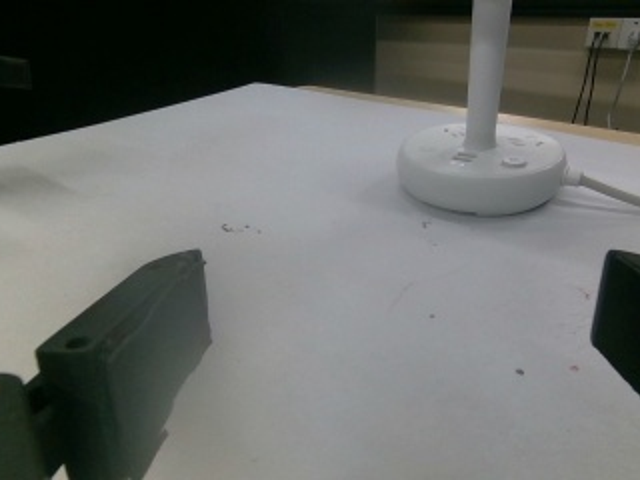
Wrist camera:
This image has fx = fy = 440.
Input: the depth at the surface at (409, 87)?
Output: 162.3 centimeters.
Input: Camera distance of the surface at (401, 53)?
Output: 158.7 centimeters.
Input: How far back from the lens is the slim stem at (487, 69)?
Output: 26.8 centimeters.
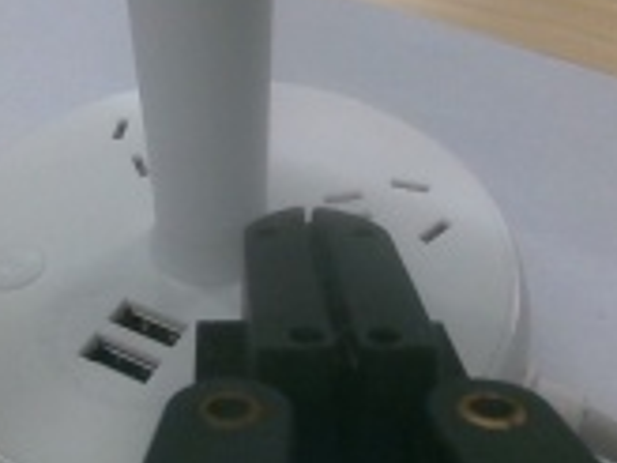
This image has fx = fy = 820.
Input: the depth at the stem at (193, 24)?
Output: 11.3 centimeters.
Input: Camera distance of the surface at (231, 178)?
Output: 13.2 centimeters.
Input: How far back from the lens is the small round button at (9, 272)?
Output: 14.6 centimeters.
